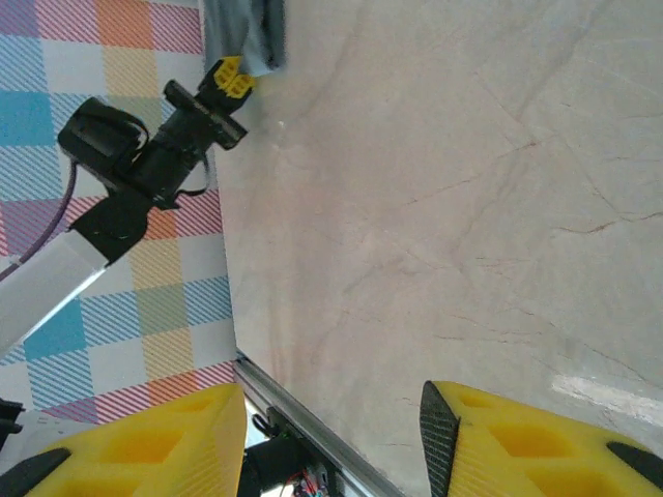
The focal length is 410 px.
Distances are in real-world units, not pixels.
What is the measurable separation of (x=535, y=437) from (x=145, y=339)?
0.784 meters

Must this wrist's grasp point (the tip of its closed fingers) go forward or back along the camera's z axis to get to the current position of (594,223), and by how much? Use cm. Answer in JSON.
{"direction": "forward", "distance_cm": 9.4}

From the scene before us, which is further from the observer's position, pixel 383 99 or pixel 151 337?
pixel 151 337

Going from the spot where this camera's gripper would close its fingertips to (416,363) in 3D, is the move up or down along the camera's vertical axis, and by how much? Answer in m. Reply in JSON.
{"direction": "down", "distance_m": 0.053}

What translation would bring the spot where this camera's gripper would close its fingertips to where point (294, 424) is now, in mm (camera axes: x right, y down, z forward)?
(-45, 200, 454)

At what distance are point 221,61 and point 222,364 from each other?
1.892 feet

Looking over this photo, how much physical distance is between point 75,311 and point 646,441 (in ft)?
2.524

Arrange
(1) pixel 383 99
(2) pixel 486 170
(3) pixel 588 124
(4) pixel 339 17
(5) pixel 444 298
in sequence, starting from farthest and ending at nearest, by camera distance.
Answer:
1. (4) pixel 339 17
2. (1) pixel 383 99
3. (5) pixel 444 298
4. (2) pixel 486 170
5. (3) pixel 588 124

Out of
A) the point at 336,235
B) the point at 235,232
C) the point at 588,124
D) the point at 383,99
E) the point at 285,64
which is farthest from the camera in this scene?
the point at 235,232

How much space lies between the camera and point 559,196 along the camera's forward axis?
0.199m

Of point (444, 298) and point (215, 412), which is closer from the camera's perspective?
point (215, 412)

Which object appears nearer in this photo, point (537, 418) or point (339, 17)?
point (537, 418)

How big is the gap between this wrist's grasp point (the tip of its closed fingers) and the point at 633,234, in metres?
0.159

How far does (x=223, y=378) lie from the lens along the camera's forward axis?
0.822m

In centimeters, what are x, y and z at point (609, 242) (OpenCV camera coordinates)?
(12.8, -0.3, 18.2)

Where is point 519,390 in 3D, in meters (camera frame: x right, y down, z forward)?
(0.112, 0.082, 0.235)

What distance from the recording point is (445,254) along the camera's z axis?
271mm

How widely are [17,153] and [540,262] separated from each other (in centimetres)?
76.8

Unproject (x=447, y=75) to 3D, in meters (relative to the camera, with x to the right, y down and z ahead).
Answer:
(0.075, -0.109, 0.251)

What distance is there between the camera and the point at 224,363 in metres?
0.823

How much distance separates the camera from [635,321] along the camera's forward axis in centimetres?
17.7

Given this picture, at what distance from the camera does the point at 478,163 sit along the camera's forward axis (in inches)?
9.42

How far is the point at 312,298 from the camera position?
0.461 m

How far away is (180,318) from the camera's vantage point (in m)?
0.779

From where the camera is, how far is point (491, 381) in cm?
25.3

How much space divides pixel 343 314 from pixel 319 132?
181mm

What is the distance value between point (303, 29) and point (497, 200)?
0.282 m
